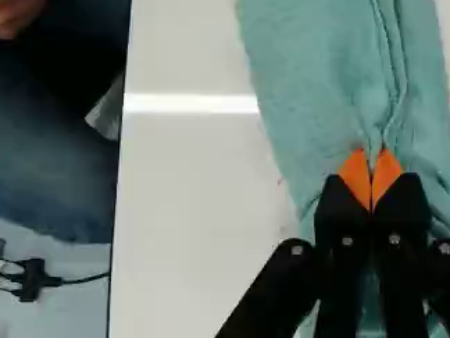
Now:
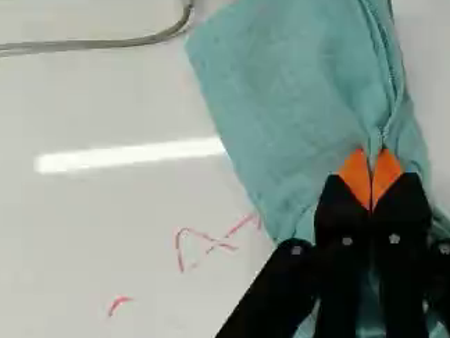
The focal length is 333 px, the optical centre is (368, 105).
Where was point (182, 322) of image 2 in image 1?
hidden
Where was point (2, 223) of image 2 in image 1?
[182, 89]
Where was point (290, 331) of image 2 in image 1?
on the gripper
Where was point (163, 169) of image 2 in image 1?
hidden
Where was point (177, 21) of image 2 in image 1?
out of view
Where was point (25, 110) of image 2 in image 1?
out of view
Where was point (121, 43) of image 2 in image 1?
out of view
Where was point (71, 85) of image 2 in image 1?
out of view
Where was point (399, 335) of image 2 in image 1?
on the gripper
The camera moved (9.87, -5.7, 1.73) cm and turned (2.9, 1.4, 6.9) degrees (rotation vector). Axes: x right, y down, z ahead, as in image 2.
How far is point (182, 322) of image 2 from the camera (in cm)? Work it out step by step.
In image 1: hidden, so can't triangulate
Depth by eye ≈ 19.7 cm
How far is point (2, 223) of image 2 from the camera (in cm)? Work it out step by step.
In image 1: (182, 89)
Lens distortion: too large to triangulate
Depth by eye ≈ 19.9 cm
